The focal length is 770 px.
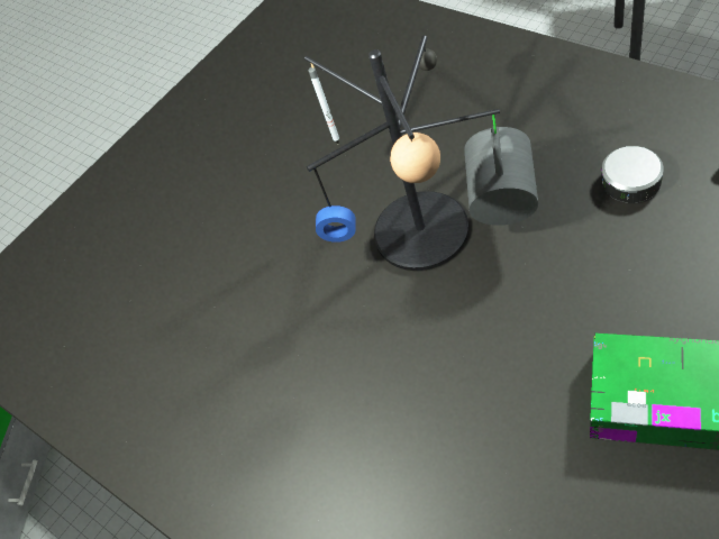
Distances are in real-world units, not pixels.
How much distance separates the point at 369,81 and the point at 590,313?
0.603 m

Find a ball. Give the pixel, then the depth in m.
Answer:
[415, 158], 0.846 m

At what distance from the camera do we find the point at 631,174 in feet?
3.544

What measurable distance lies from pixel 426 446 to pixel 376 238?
32.9 cm

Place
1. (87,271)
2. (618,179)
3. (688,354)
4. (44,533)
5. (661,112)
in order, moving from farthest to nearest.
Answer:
(44,533) → (87,271) → (661,112) → (618,179) → (688,354)

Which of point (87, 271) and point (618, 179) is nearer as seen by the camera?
point (618, 179)

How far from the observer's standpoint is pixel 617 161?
110.0cm

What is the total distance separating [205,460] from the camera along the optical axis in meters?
1.018

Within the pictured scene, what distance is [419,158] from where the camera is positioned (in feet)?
2.777

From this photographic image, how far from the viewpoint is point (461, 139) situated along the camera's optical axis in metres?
1.239

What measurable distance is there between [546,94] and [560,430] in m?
0.585

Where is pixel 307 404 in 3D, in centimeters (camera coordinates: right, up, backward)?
(-6.9, -17.9, -103.1)

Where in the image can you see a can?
(631, 174)

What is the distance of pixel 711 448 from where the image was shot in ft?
2.865

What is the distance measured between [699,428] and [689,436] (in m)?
0.023

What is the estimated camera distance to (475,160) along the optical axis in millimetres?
1023

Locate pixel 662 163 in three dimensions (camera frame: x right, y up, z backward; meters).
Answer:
(0.433, 0.152, -1.084)

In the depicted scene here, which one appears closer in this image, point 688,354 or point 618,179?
point 688,354

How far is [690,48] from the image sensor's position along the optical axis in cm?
221.0
